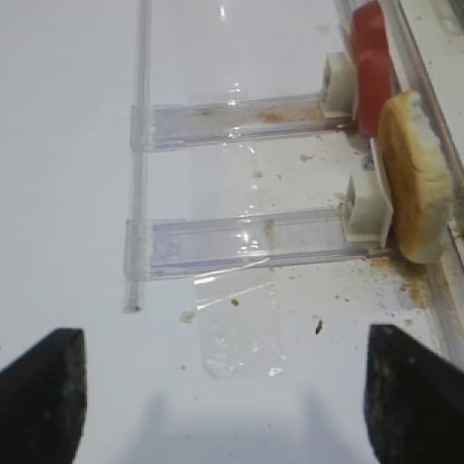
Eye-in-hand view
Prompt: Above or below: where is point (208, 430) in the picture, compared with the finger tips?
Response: Point (208, 430) appears below the finger tips in the picture.

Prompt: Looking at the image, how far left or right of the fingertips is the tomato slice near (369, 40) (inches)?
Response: The lateral move that lines the hand up with the tomato slice near (369, 40) is 3.6 in to the right.

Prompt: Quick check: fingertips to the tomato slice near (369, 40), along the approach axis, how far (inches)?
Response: Along the gripper's pointing direction, the tomato slice near (369, 40) lies ahead of the fingertips by 9.7 in.

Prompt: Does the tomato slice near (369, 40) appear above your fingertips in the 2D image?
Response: Yes.

